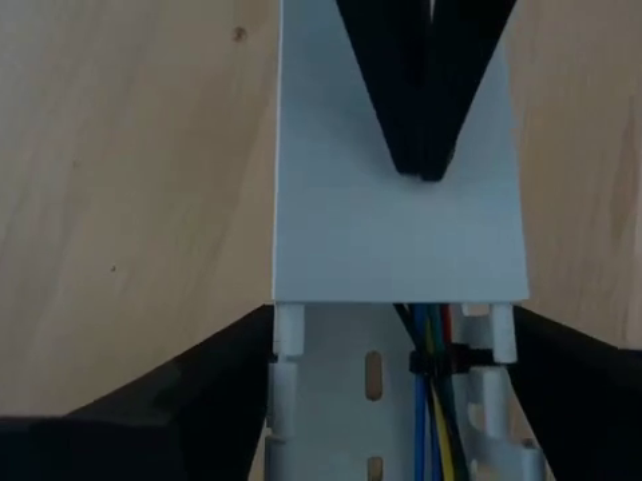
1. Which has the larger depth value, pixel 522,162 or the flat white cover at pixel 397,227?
pixel 522,162
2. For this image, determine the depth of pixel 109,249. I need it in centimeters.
Maybe 13.4 centimeters.
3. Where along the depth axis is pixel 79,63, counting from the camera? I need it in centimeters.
About 14.8 centimeters from the camera.
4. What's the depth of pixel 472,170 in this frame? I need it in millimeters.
About 83 millimeters.
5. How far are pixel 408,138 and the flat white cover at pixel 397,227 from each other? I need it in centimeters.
~1.6 centimeters
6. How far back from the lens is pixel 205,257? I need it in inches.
The depth is 5.4 inches.
